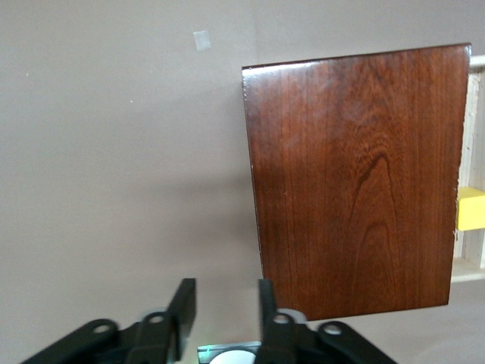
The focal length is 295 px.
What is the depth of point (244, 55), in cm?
51.3
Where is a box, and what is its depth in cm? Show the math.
Location: (355, 174)
Opposite edges: (254, 195), (458, 174)
Size in the image = √((458 − 254)² + (195 − 174)²) = 205 px
True size ≈ 25.4 cm
Distance from the camera = focal length × true size / size in the image = 295 × 25.4 / 205 = 36.6 cm
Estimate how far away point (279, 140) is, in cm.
34.4
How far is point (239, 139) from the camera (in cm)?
55.1
